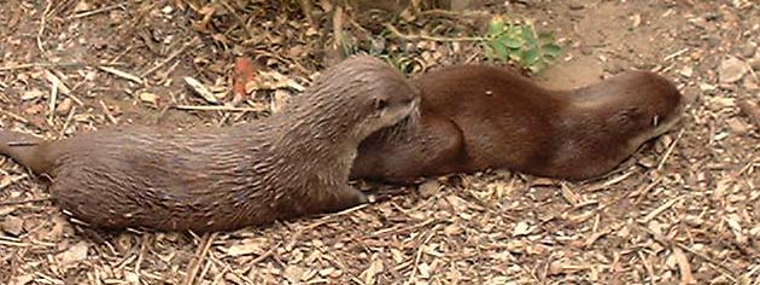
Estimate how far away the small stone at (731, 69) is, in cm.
393.0
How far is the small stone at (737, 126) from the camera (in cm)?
379.9
